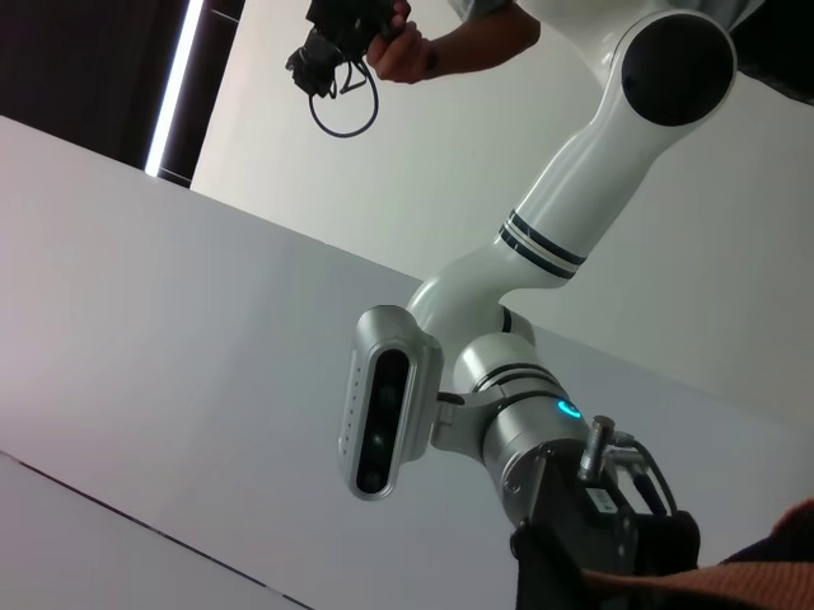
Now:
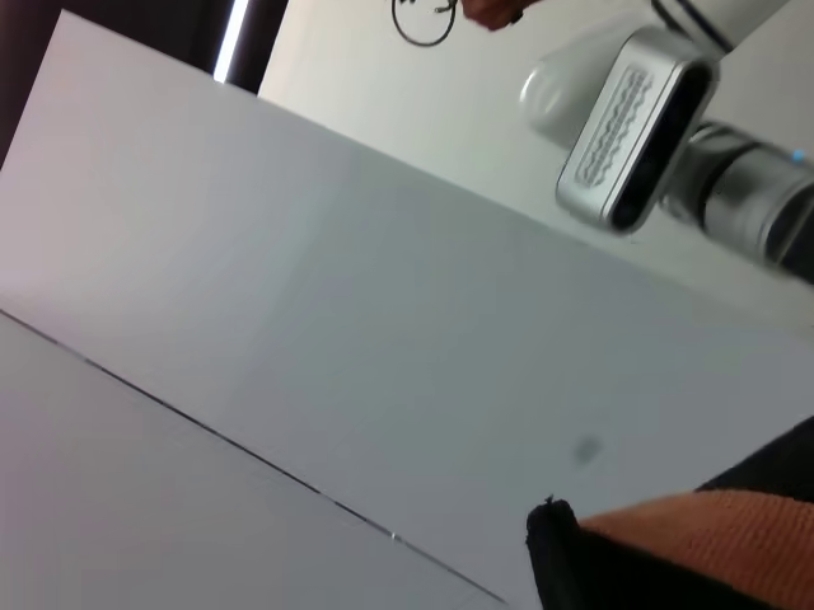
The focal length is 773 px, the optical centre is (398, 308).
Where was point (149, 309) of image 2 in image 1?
[84, 407]
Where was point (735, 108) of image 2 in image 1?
[651, 175]
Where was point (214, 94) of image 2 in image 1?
[145, 191]
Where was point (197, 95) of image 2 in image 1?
[129, 193]
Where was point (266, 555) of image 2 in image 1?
out of view
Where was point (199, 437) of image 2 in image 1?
[139, 537]
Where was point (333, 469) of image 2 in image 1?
[279, 560]
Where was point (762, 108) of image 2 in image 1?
[676, 174]
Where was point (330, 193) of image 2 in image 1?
[264, 283]
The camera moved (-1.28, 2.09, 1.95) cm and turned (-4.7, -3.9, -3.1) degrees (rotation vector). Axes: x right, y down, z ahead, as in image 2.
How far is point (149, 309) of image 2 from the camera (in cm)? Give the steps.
Same point in image 1: (84, 407)
Lens distortion: small
With the camera's turn undone = (84, 407) rotated by (4.7, 3.9, 3.1) degrees = (142, 326)
Parallax in y = 326 - 309 = 17 px
Pixels from centre = 326 - 308 = 18 px
Depth = (focal length * move down - pixels from centre * move ahead) / parallax = (773 * 2.09 - 18 * 1.95) / 17 = (1615.57 - 35.1) / 17 = 1580.47 / 17 = 93.0 cm
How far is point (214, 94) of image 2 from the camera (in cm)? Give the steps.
Same point in image 1: (145, 191)
Lens distortion: small
With the camera's turn undone = (145, 191) rotated by (4.7, 3.9, 3.1) degrees = (207, 116)
Parallax in y = 116 - 94 = 22 px
Pixels from centre = 116 - 308 = -192 px
Depth = (focal length * move down - pixels from centre * move ahead) / parallax = (773 * 2.09 - (-192) * 1.95) / 22 = (1615.57 - (-374.4)) / 22 = 1989.97 / 22 = 90.5 cm
